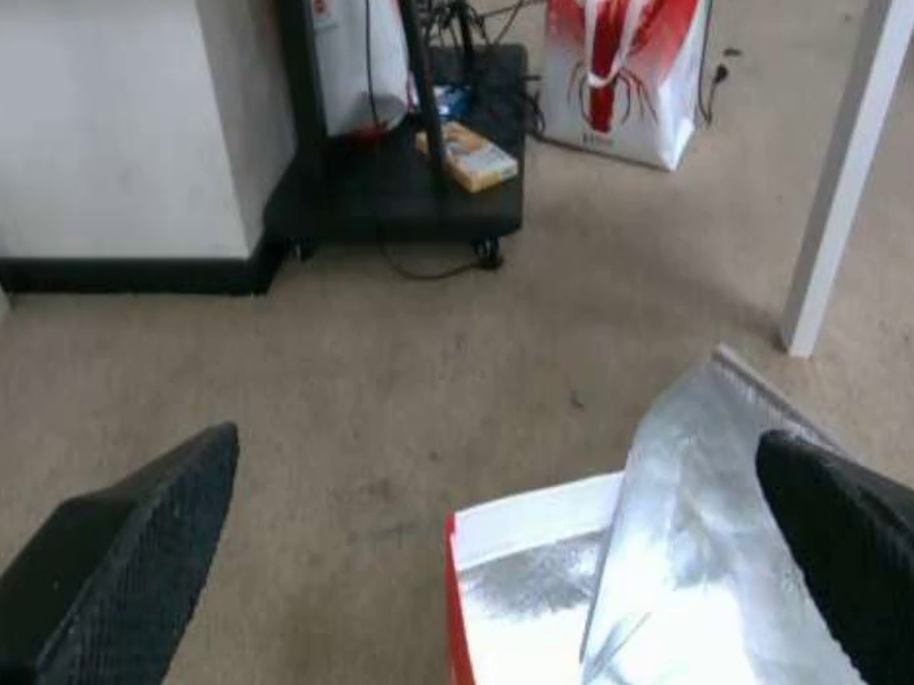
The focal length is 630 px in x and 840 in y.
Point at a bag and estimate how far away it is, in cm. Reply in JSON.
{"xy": [628, 5], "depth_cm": 106.9}
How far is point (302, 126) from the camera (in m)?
0.965
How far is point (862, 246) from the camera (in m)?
0.986
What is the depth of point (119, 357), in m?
0.909
